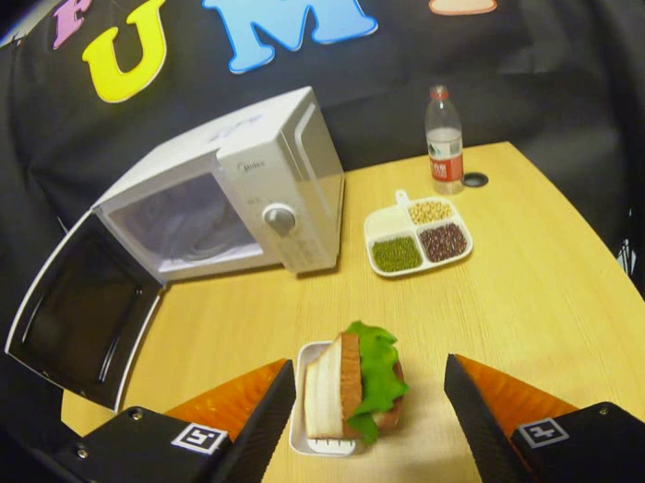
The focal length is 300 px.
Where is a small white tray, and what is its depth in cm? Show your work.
Pixel: (388, 223)
Opposite edges: (365, 243), (459, 216)
Size in pixels = √((459 − 365)² + (243 − 216)²) = 98 px
Physical size ≈ 15.5 cm
Depth = focal length × physical size ÷ size in pixels = 300 × 15.5 ÷ 98 = 47.4 cm
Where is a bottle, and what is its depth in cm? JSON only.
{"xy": [442, 122], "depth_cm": 41.7}
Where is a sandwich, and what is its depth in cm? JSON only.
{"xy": [356, 387], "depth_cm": 20.8}
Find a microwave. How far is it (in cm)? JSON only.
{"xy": [225, 205], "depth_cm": 41.0}
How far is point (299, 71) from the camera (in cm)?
52.6
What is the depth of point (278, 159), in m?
0.306
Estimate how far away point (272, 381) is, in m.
0.117
